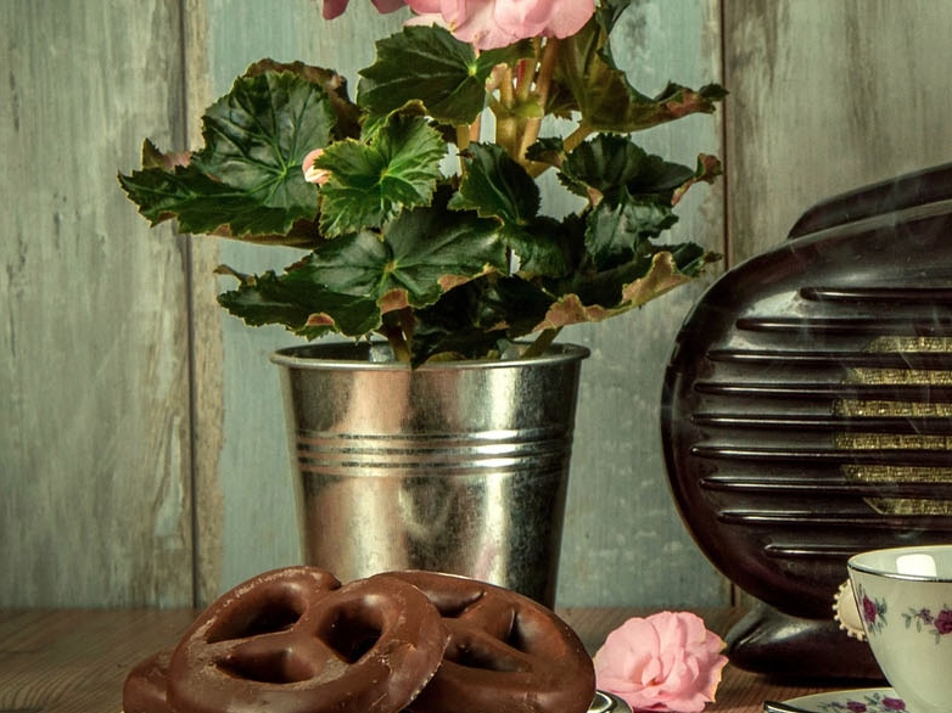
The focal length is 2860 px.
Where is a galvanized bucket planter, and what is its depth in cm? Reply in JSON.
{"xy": [434, 464], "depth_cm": 96.2}
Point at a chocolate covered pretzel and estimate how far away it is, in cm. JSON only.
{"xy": [303, 660], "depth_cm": 79.8}
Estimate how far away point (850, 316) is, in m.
0.934
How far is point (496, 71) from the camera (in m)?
0.979
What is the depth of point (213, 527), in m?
1.141
